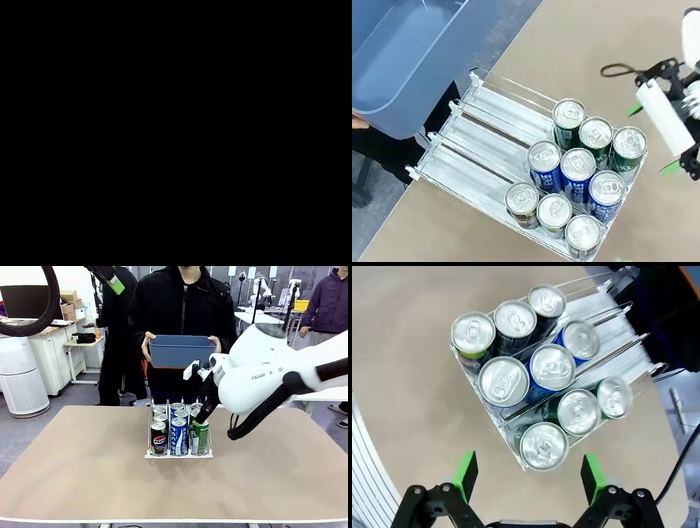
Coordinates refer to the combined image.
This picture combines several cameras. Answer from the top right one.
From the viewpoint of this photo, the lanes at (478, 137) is seventy-eight centimetres away.
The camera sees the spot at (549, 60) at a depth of eighty-three centimetres.
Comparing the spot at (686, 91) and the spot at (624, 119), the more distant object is the spot at (624, 119).
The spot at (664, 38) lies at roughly eighty-two centimetres from the camera.
